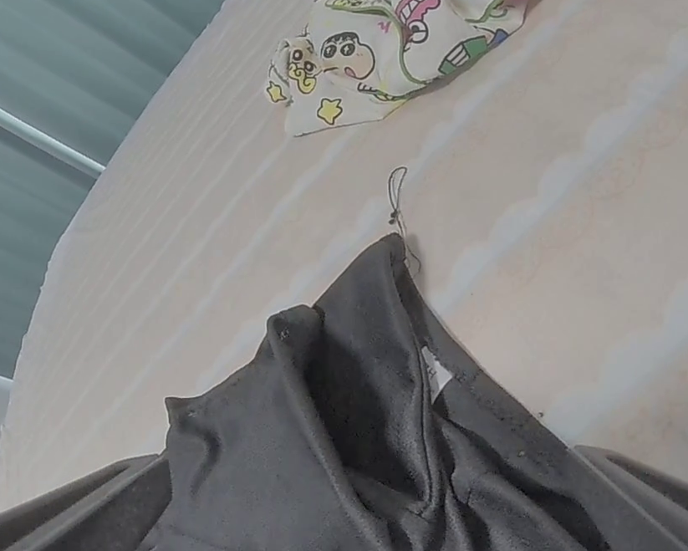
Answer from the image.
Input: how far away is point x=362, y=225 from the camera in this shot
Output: roughly 9.9 inches
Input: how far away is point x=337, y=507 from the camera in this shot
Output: roughly 6.2 inches
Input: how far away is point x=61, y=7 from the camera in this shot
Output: roughly 44.6 inches
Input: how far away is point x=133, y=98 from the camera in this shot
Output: roughly 56.3 inches
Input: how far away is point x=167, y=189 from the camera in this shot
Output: roughly 23.3 inches
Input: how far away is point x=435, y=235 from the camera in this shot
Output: roughly 8.3 inches
